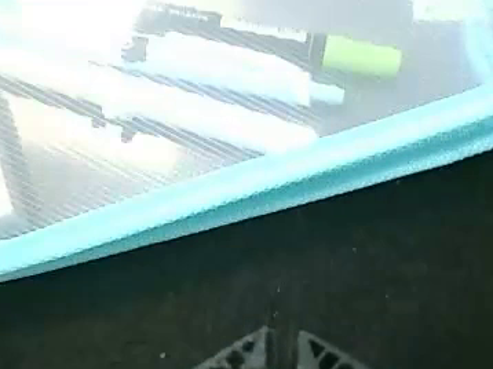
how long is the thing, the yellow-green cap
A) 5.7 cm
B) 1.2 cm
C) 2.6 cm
C
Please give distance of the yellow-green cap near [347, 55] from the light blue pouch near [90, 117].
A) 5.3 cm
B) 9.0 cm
B
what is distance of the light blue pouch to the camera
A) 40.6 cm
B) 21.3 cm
B
